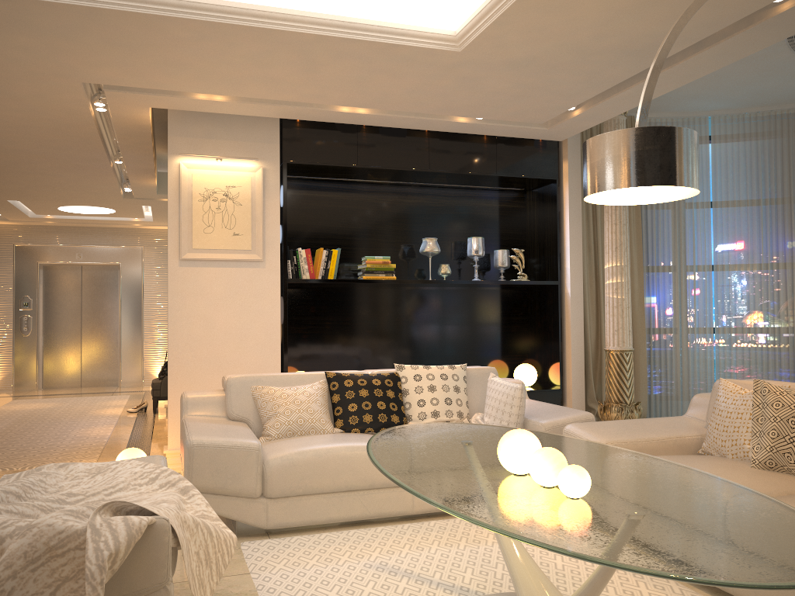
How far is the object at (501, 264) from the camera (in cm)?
638.0
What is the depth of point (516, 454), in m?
2.139
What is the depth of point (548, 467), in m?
1.988
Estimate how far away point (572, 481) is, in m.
1.869
